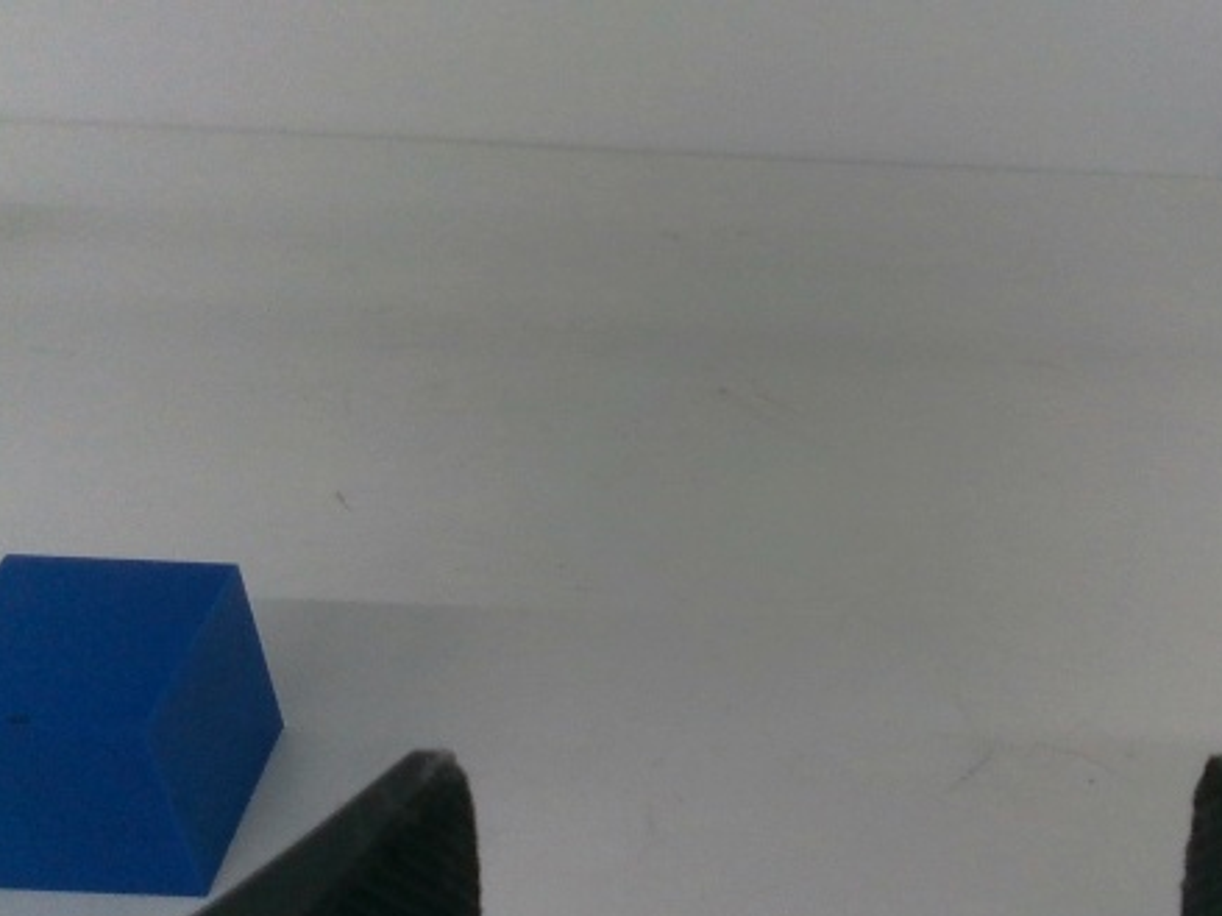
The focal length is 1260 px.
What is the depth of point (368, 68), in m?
0.599
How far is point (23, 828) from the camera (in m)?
0.255
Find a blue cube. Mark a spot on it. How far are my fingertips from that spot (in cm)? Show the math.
Where the fingertips would meet: pixel (841, 834), depth ≈ 11.9 cm
Blue cube: pixel (84, 728), depth ≈ 23.9 cm
Forward = object depth - fingertip depth = 23.9 - 11.9 = 12.0 cm
Right of the fingertips ≈ -13.6 cm
Down from the fingertips ≈ 1.2 cm
Straight-line distance = sqrt(forward^2 + right^2 + down^2) = sqrt(12.0^2 + (-13.6)^2 + 1.2^2) = 18.2 cm
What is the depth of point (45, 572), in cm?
27.3
